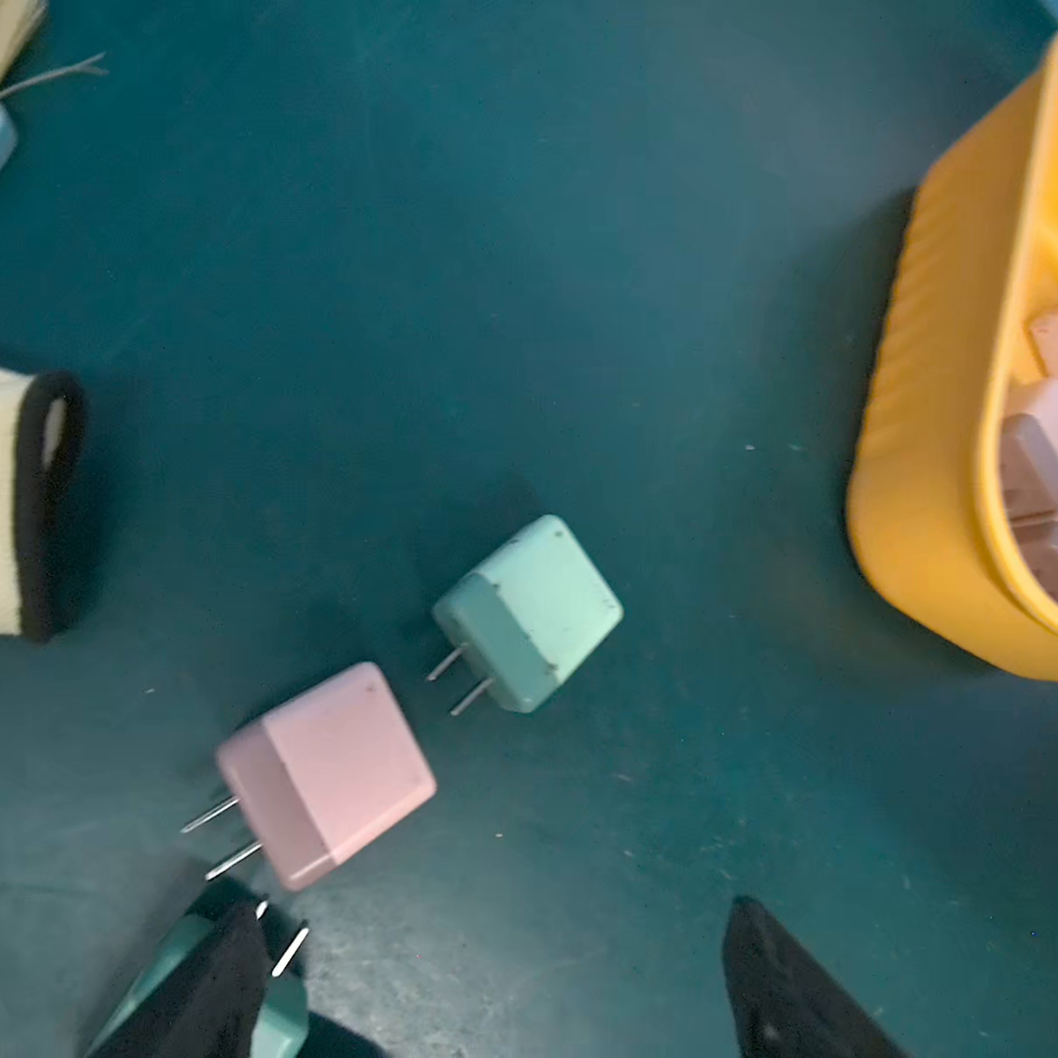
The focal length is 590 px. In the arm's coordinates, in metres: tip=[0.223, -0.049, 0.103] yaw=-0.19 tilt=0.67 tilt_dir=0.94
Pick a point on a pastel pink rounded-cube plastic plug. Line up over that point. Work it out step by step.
Pastel pink rounded-cube plastic plug: pixel (341, 768)
Where the gripper would land: (413, 790)
Error right in the picture ≈ -0.019 m
Error up in the picture ≈ 0.007 m
Picture right, in the arm's axes = (cos(yaw), sin(yaw)) = (cos(-0.19), sin(-0.19)) = (0.982, -0.189)
Picture up, in the arm's axes = (-sin(yaw), cos(yaw)) = (0.189, 0.982)
Move = error right × picture right + error up × picture up = -0.019 × (0.982, -0.189) + 0.007 × (0.189, 0.982) = (-0.017, 0.010) m
Goal = tip + move = (0.223, -0.049) + (-0.017, 0.010) = (0.206, -0.039) m
Length of the move = √((-0.017)² + 0.010²) = 0.01972 m
Lined up before the move (within 0.02 m)? 0.01972 < 0.02, so yes
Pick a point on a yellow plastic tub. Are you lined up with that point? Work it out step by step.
Yellow plastic tub: pixel (922, 532)
Where the gripper would land: (413, 790)
Error right in the picture ≈ 0.171 m
Error up in the picture ≈ 0.071 m
Picture right, in the arm's axes = (cos(yaw), sin(yaw)) = (cos(-0.19), sin(-0.19)) = (0.982, -0.189)
Picture up, in the arm's axes = (-sin(yaw), cos(yaw)) = (0.189, 0.982)
Move = error right × picture right + error up × picture up = 0.171 × (0.982, -0.189) + 0.071 × (0.189, 0.982) = (0.181, 0.037) m
Goal = tip + move = (0.223, -0.049) + (0.181, 0.037) = (0.404, -0.012) m
Length of the move = √(0.181² + 0.037²) = 0.185 m
Lined up (within 0.02 m)? 0.185 ≥ 0.02, so no
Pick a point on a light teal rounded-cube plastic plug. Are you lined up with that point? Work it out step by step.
Light teal rounded-cube plastic plug: pixel (529, 608)
Where the gripper would land: (413, 790)
Error right in the picture ≈ 0.034 m
Error up in the picture ≈ 0.046 m
Picture right, in the arm's axes = (cos(yaw), sin(yaw)) = (cos(-0.19), sin(-0.19)) = (0.982, -0.189)
Picture up, in the arm's axes = (-sin(yaw), cos(yaw)) = (0.189, 0.982)
Move = error right × picture right + error up × picture up = 0.034 × (0.982, -0.189) + 0.046 × (0.189, 0.982) = (0.042, 0.039) m
Goal = tip + move = (0.223, -0.049) + (0.042, 0.039) = (0.265, -0.010) m
Length of the move = √(0.042² + 0.039²) = 0.057 m
Lined up (within 0.02 m)? 0.057 ≥ 0.02, so no
